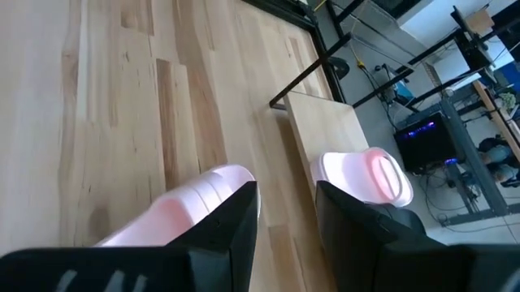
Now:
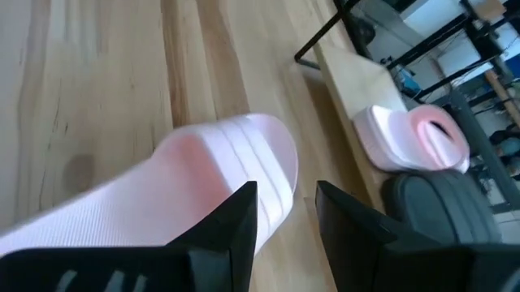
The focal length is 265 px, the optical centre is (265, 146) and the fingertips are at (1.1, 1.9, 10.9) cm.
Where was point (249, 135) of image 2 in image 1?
[218, 189]
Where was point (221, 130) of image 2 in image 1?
[195, 190]
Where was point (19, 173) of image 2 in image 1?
[60, 226]
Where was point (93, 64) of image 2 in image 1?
[107, 137]
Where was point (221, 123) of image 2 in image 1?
[196, 184]
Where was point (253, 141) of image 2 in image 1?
[220, 194]
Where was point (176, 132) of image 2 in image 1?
[163, 196]
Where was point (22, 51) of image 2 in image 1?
[59, 134]
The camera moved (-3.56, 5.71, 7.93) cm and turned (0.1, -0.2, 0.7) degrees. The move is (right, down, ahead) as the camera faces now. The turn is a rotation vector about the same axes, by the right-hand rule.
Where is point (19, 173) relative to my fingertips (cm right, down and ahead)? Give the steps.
Match in image 1: (60, 226)
Lens distortion: small
With the camera's turn undone = (60, 226) rotated by (-0.1, 0.2, -0.7) degrees = (62, 229)
Disparity in y = 229 - 173 = 56 px
Pixels from centre = 229 - 146 = 83 px
Depth = (focal length · move down - pixels from centre · move ahead) / disparity = (265 · 5.71 - 83 · 7.93) / 56 = (1513.15 - 658.19) / 56 = 854.96 / 56 = 15.3 cm
Right of the camera ≈ -14.5 cm
Down from the camera ≈ 1.6 cm
From the fingertips = (right, down, depth) - fingertips = (-14.5, 1.6, 15.3) - (1.1, 1.9, 10.9) = (-15.6, -0.3, 4.4) cm
Is that point where the fingertips would close? no
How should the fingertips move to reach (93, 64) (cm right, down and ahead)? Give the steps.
Match in image 1: (107, 137)
Lens distortion: small
With the camera's turn undone = (107, 137) rotated by (-0.1, 0.2, -0.7) degrees = (108, 139)
Disparity in y = 139 - 64 = 75 px
Pixels from centre = 139 - 146 = -7 px
Depth = (focal length · move down - pixels from centre · move ahead) / disparity = (265 · 5.71 - (-7) · 7.93) / 75 = (1513.15 - (-55.51)) / 75 = 1568.66 / 75 = 20.9 cm
Right of the camera ≈ -13.8 cm
Down from the camera ≈ -6.6 cm
From the fingertips = (right, down, depth) - fingertips = (-13.8, -6.6, 20.9) - (1.1, 1.9, 10.9) = (-14.9, -8.5, 10.0) cm
Is that point where the fingertips would close? no
